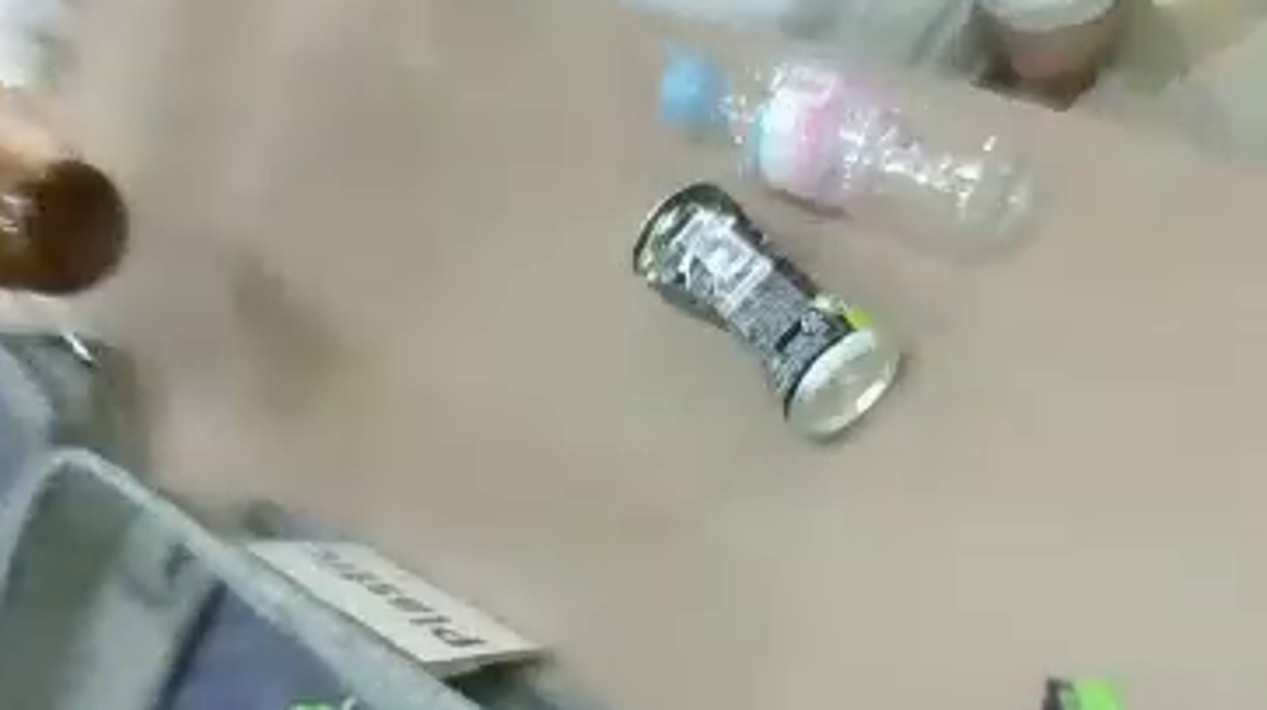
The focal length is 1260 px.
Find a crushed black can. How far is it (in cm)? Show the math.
Location: (701, 253)
Endpoints: (662, 207), (867, 407)
Size in the image = sqrt((867 - 662)^2 + (407 - 207)^2) = 286 px
Real size: about 11.4 cm
Distance from the camera = focal length * real size / size in the image = 1260 * 11.4 / 286 = 50.2 cm
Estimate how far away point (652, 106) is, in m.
0.592
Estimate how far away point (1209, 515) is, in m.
0.422
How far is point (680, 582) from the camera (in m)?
0.487
